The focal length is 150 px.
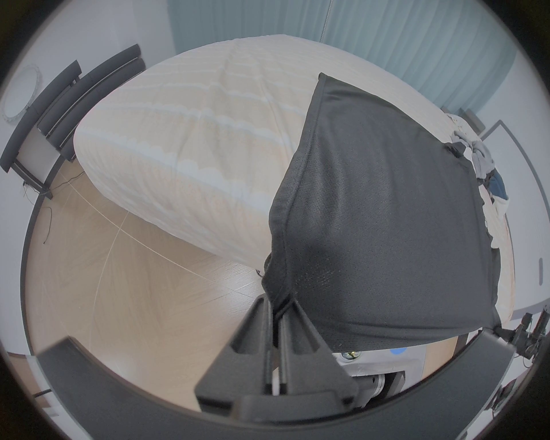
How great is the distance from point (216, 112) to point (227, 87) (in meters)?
0.082

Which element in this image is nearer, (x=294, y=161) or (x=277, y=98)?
(x=294, y=161)

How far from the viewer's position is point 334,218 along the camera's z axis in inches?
4.96

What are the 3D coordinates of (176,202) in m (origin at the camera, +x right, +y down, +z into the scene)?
(-0.103, -0.019, 0.140)

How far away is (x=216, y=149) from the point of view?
0.135 m

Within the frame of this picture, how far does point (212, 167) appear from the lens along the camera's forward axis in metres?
0.129

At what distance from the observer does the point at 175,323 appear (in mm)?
410

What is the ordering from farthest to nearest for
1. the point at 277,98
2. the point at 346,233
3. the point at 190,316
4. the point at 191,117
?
the point at 190,316, the point at 277,98, the point at 191,117, the point at 346,233

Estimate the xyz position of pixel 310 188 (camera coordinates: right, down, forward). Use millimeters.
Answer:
(32, -28, 125)

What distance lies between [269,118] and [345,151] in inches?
3.89

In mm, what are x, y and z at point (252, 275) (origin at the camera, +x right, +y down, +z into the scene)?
(-72, 193, 503)

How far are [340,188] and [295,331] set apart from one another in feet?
0.392

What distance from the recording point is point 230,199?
12.6cm

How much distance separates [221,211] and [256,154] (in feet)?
0.213

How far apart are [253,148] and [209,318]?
54.5 centimetres

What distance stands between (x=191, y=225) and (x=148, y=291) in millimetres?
538

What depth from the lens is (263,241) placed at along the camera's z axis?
13.5cm

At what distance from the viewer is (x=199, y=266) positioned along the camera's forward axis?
487 mm

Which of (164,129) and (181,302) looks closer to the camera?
(164,129)

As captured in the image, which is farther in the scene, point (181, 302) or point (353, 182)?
point (181, 302)

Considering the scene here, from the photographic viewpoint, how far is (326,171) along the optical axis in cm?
13.2

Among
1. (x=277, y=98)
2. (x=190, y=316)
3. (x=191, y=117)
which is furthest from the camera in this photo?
(x=190, y=316)

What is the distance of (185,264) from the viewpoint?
1.579ft
